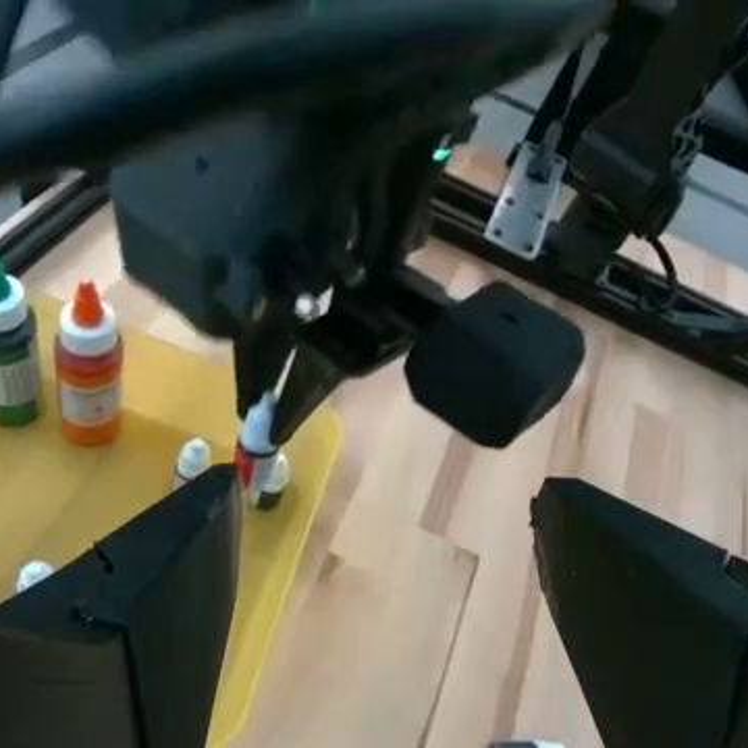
The span of the orange bottle at (90, 345) from edge to edge is 3.2 cm.
From the viewpoint of this photo, the orange bottle at (90, 345) is 33.4 cm away.
